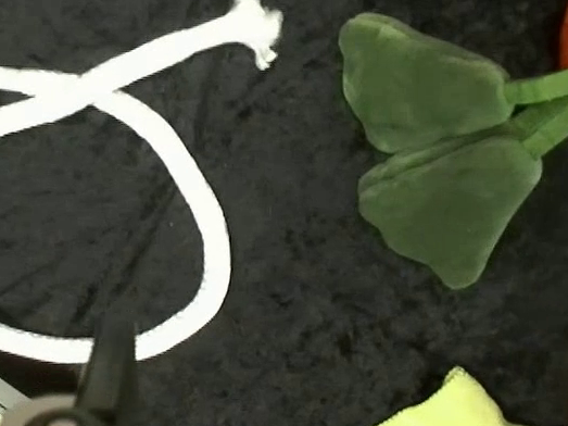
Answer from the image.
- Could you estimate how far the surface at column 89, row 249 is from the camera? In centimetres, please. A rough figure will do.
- It's about 43 centimetres away.
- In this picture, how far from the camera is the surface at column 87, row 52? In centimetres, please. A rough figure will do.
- The surface at column 87, row 52 sits about 40 centimetres away.
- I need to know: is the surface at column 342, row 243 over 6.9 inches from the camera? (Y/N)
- Y
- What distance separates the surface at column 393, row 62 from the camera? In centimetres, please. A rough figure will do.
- Somewhere near 35 centimetres.
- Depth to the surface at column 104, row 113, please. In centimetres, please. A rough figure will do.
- I'd estimate 40 centimetres.
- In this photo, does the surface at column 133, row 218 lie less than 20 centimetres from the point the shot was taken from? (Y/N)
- N
